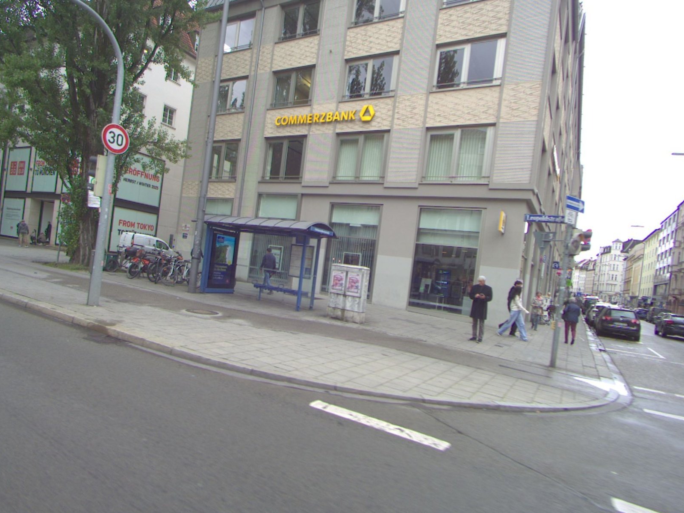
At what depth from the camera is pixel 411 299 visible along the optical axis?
58.2 ft

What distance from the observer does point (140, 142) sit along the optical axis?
56.1 feet

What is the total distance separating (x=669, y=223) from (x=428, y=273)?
2989 inches

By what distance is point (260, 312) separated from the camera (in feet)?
37.6

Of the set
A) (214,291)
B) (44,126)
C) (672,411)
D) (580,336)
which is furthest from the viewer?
(580,336)

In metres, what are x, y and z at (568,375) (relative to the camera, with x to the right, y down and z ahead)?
(4.89, 2.49, 9.29)

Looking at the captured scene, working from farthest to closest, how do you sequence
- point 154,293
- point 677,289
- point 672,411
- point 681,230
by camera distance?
point 681,230 > point 677,289 > point 154,293 > point 672,411

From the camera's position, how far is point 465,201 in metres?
16.9

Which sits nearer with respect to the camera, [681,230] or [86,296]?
[86,296]

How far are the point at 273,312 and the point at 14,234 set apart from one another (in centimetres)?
3378

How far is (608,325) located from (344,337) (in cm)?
1777

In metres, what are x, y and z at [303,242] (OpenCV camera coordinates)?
(-1.27, -0.45, 13.90)

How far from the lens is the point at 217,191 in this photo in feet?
75.9

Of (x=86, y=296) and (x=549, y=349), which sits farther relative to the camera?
(x=549, y=349)

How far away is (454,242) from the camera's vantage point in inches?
698

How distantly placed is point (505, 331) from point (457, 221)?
16.3 ft

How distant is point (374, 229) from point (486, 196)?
16.9 ft

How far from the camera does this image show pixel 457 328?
14.2 m

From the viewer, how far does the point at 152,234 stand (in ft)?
106

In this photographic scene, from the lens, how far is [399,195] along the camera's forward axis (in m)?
18.0

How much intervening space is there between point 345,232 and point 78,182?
11.3m

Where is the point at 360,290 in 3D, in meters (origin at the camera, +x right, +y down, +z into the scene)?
(0.51, 0.94, 11.98)

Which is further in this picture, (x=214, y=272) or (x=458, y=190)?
(x=458, y=190)
